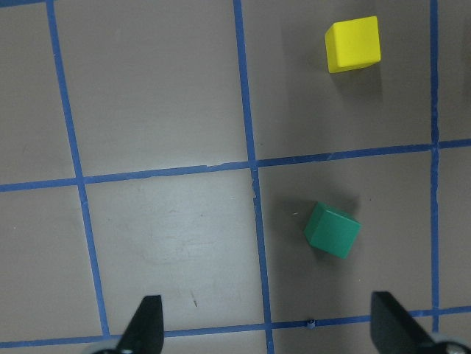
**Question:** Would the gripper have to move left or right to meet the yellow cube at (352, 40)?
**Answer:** Right.

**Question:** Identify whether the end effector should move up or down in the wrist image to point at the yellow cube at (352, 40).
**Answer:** Up.

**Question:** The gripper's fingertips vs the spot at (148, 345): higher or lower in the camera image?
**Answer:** Higher.

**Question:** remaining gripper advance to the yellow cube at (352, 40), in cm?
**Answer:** 25.0 cm.

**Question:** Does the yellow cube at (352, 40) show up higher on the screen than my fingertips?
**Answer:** Yes.

